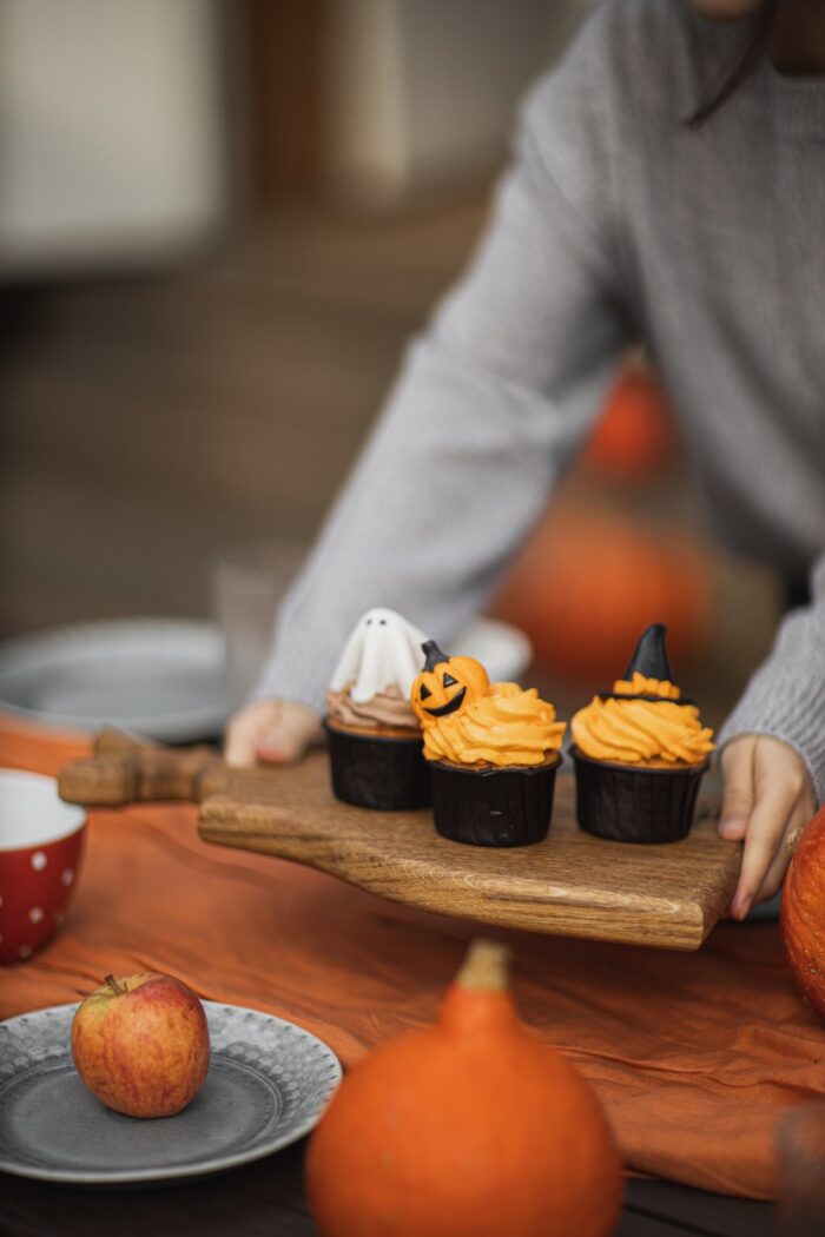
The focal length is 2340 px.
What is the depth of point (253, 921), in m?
1.29
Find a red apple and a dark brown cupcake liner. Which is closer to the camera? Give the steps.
Red apple: pixel (143, 1044), depth ~ 104.0 cm
Dark brown cupcake liner: pixel (635, 799), depth ~ 115.4 cm
Comparison: 104.0 < 115.4
Answer: red apple
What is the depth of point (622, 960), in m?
1.23
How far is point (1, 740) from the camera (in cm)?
157.6
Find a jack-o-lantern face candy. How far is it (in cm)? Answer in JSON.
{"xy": [447, 685], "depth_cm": 115.2}
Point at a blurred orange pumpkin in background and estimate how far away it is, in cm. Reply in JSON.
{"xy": [605, 593], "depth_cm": 268.1}
